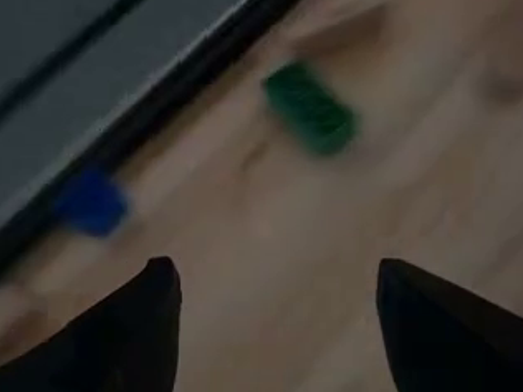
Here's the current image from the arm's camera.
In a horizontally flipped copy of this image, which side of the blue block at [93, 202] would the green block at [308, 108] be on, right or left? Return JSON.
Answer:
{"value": "left"}
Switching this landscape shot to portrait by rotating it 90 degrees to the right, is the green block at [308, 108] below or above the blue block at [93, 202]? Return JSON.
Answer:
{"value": "below"}
